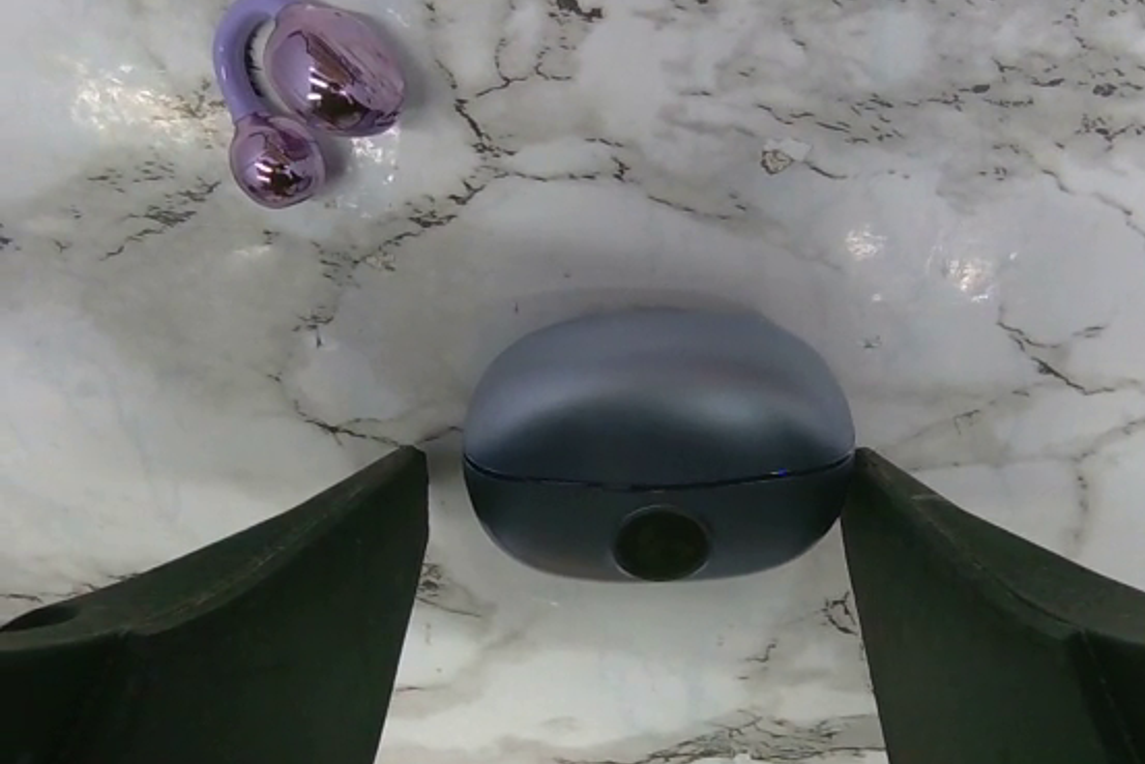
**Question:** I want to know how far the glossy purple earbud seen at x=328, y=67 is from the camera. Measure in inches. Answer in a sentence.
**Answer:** The glossy purple earbud seen at x=328, y=67 lies at roughly 4.1 in from the camera.

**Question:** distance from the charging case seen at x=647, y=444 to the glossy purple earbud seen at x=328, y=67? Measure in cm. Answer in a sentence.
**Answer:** Measured in 3D, the distance from the charging case seen at x=647, y=444 to the glossy purple earbud seen at x=328, y=67 is 6.6 cm.

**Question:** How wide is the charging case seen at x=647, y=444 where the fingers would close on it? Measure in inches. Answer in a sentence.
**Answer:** In reality, the charging case seen at x=647, y=444 is 1.7 in wide.

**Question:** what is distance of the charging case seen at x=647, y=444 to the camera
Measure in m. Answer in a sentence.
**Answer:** Looking through the camera, the charging case seen at x=647, y=444 is about 0.119 m away.

